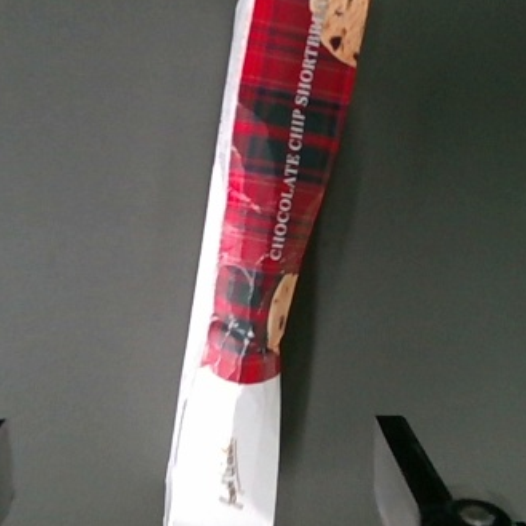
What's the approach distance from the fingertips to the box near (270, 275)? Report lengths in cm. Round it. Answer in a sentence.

The along-axis distance from the fingertips to the box near (270, 275) works out to 6 cm.

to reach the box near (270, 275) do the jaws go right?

Yes.

